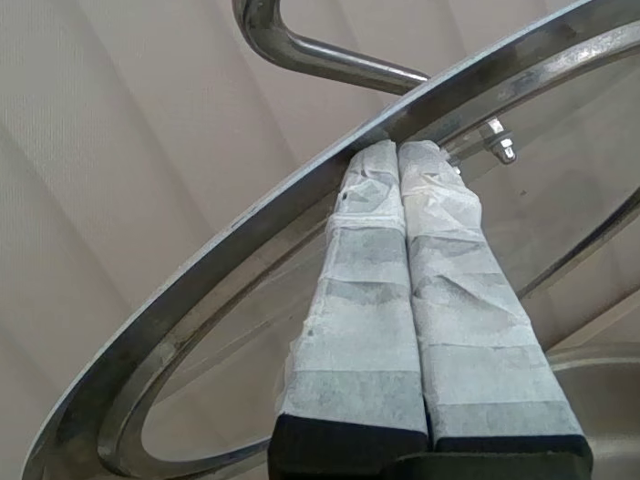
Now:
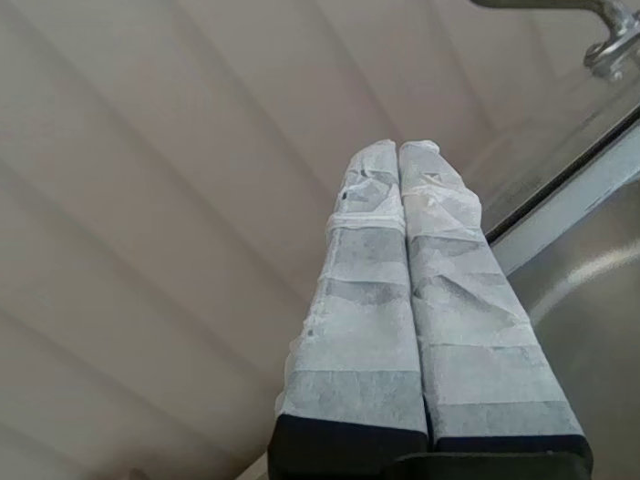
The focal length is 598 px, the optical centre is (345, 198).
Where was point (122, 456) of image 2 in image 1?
out of view
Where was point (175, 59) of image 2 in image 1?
[116, 143]
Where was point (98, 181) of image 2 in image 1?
[10, 250]
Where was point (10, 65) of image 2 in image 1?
out of view
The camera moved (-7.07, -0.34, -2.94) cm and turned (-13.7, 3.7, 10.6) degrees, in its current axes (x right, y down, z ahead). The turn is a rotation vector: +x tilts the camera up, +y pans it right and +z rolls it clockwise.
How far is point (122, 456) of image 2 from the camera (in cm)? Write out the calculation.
In image 1: out of view, so can't triangulate
Depth by eye ≈ 50.6 cm
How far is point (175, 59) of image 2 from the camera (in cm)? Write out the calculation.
In image 1: (116, 143)
Lens distortion: small
With the camera's turn undone = (116, 143) rotated by (13.7, -3.7, -10.6) degrees = (39, 41)
Disparity in x = 39 − 175 = -136 px
Pixels from centre = 39 − 345 = -306 px
Depth = (focal length × move right − pixels from centre × move ahead) / disparity = (598 × (-7.07) − (-306) × (-2.94)) / (-136) = (-4227.86 − 899.64) / (-136) = -5127.5 / (-136) = 37.7 cm
